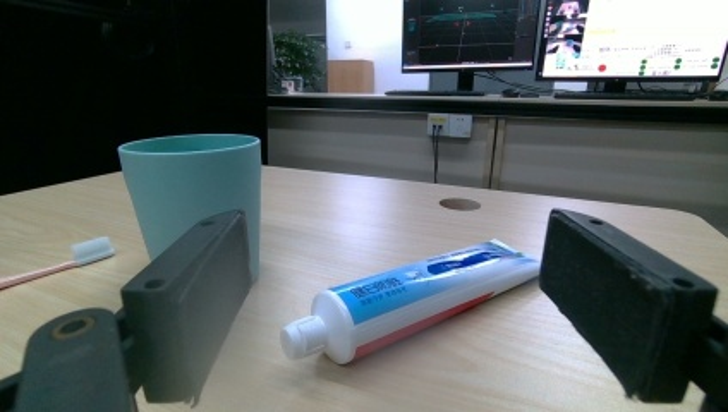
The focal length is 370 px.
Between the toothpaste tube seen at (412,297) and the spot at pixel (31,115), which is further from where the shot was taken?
the spot at pixel (31,115)

